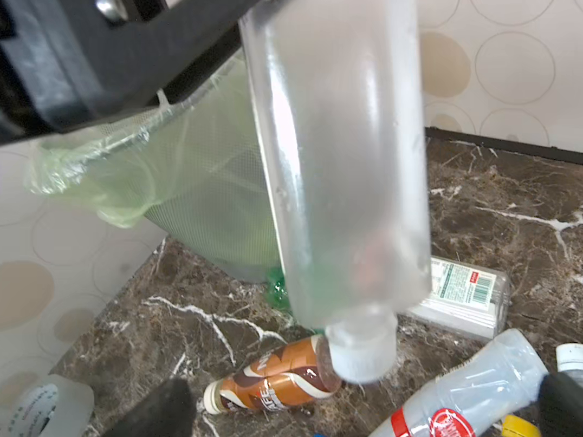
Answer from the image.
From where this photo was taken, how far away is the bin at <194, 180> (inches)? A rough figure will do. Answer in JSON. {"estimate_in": 15}
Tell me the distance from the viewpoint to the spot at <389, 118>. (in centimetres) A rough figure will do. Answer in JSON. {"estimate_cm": 11}
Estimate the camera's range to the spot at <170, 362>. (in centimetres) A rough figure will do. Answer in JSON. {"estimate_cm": 56}
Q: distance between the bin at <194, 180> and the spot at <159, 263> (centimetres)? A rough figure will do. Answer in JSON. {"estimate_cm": 36}
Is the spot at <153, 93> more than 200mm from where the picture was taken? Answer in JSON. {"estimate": false}
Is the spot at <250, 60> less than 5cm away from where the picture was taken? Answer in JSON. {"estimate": false}
